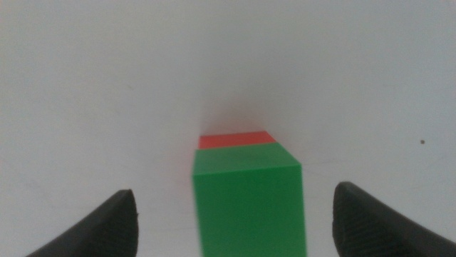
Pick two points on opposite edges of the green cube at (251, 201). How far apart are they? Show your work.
True size ≈ 4.9 cm
Edge pixels: (197, 205), (302, 198)
Size in pixels = √((302 − 197)² + (205 − 198)²) = 105 px
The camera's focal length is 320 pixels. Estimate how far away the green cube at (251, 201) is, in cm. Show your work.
Distance from the camera = focal length × true size / size in pixels = 320 × 4.9 / 105 = 14.9 cm
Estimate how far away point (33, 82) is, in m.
0.202
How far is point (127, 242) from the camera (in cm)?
10.7
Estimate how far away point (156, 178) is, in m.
0.218
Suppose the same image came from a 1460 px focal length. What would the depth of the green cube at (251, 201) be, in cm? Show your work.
Distance from the camera = focal length × true size / size in pixels = 1460 × 4.9 / 105 = 68.1 cm
